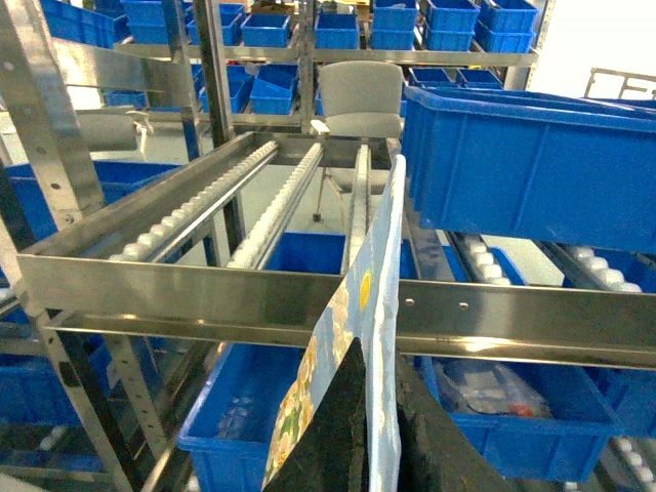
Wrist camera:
[INFO] depth order point (273, 237) vs point (233, 406) - farther: point (233, 406)
[INFO] point (47, 120) distance from viewpoint: 49.6 cm
[INFO] farther object (point (255, 262) | point (433, 327)): point (255, 262)
[INFO] straight-line distance point (493, 116) to point (273, 237): 36.0 cm
